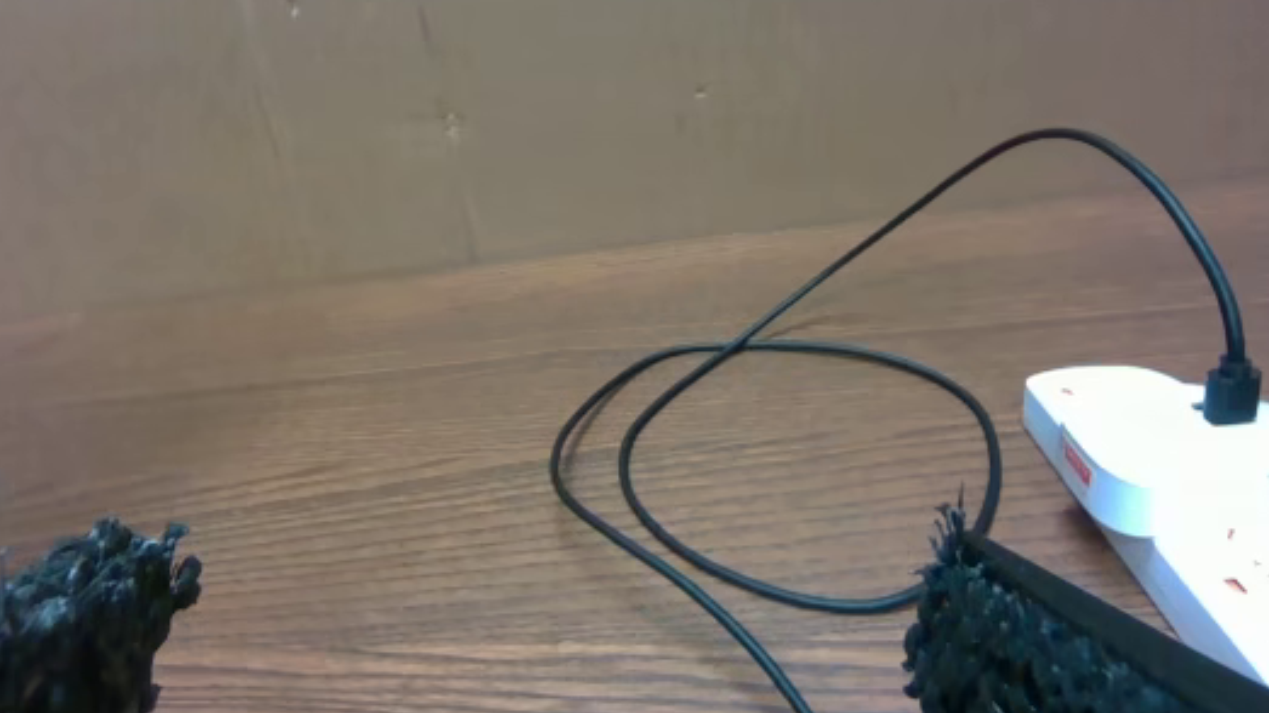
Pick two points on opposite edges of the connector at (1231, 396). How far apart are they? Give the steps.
Actual span ≈ 2.2 cm
Endpoints: (1229, 422), (1236, 359)
Apparent span = √((1236 - 1229)² + (422 - 359)²) = 63 px
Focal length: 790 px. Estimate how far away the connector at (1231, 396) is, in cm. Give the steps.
Distance = focal length · actual span / apparent span = 790 · 2.2 / 63 = 27.6 cm
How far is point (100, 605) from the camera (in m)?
0.08
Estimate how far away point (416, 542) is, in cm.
37.0
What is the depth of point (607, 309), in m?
0.54
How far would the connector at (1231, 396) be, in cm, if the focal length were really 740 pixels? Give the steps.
Distance = focal length · actual span / apparent span = 740 · 2.2 / 63 = 25.8 cm
